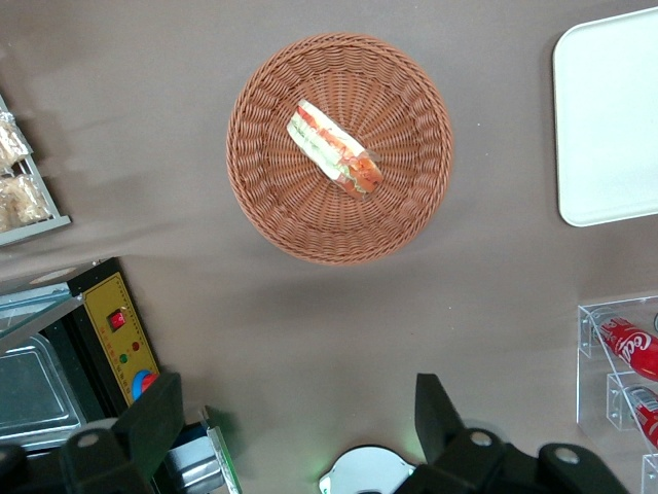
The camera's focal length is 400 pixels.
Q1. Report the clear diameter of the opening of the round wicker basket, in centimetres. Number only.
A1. 27

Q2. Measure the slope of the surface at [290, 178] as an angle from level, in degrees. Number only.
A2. 1

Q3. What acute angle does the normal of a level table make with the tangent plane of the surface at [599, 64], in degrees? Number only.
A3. 90

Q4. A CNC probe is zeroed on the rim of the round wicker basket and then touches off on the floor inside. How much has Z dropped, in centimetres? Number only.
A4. 5

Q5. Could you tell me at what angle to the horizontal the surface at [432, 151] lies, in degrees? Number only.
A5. 58

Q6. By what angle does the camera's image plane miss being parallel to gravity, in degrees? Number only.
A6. 74

